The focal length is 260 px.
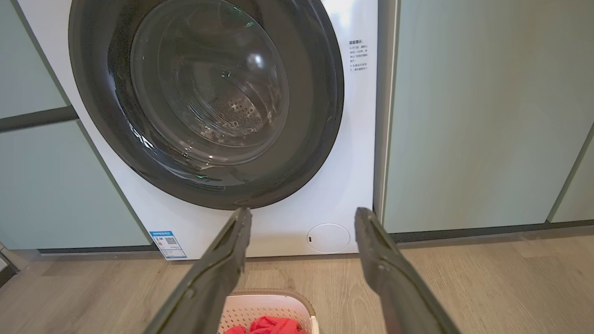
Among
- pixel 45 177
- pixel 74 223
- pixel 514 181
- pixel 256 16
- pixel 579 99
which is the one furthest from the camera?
pixel 74 223

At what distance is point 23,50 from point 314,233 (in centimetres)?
71.4

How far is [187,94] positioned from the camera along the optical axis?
511 mm

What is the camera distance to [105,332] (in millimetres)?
610

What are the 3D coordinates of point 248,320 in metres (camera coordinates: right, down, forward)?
(-0.100, 0.318, 0.521)

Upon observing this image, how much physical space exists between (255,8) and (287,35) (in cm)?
6.3

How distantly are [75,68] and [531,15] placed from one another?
791mm

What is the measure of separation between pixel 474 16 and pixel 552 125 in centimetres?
29.5

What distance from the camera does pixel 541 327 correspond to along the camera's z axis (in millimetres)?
487

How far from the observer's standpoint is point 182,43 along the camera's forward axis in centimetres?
45.6

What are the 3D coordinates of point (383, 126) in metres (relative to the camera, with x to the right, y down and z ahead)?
(0.173, -0.081, 0.518)

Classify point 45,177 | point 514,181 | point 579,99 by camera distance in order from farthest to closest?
point 45,177 > point 514,181 > point 579,99

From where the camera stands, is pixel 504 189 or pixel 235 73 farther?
pixel 504 189

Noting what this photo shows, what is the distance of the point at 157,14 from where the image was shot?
16.42 inches

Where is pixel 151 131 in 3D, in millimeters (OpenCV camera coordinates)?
(-305, -75, 539)

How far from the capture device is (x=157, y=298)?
681 mm

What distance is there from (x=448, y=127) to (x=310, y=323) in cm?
45.5

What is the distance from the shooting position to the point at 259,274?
0.698 m

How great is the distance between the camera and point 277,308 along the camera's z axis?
0.496 meters

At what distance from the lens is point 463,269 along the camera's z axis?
24.92 inches

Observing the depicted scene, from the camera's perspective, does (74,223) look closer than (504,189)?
No

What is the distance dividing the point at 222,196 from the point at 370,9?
17.99 inches

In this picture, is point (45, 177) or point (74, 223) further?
point (74, 223)
